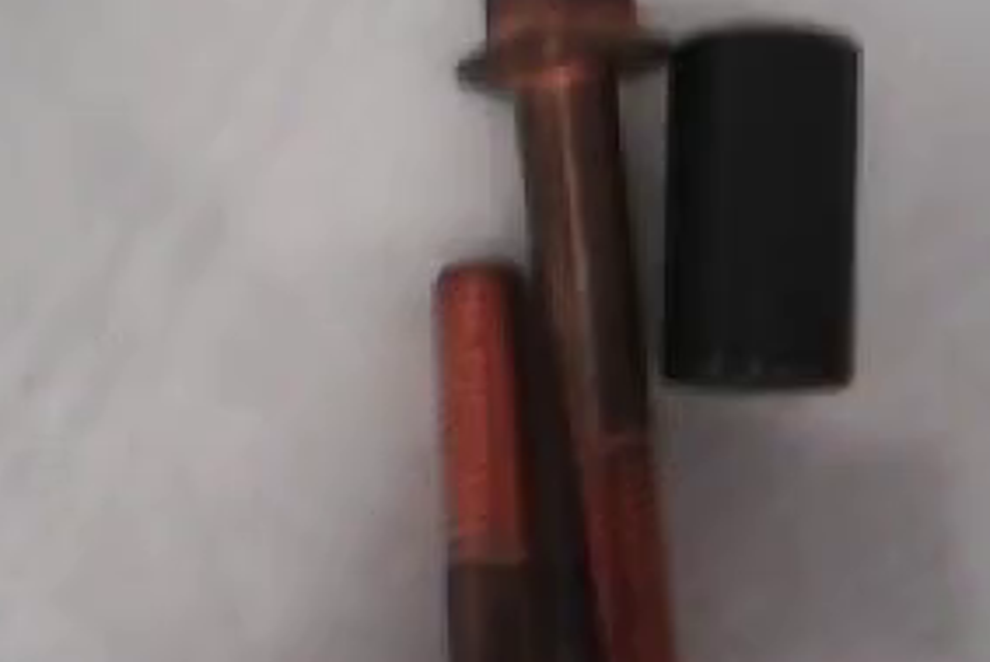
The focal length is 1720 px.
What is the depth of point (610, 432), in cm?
15.9
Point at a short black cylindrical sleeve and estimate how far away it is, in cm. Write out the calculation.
Position in the image: (764, 208)
Opposite edges: (755, 394), (766, 26)
Size in pixels = sqrt((766 - 755)**2 + (394 - 26)**2) = 368 px
Actual size ~ 3.3 cm
Distance from the camera = focal length * actual size / size in pixels = 1720 * 3.3 / 368 = 15.4 cm
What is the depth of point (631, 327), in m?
0.160
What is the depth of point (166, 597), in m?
0.168
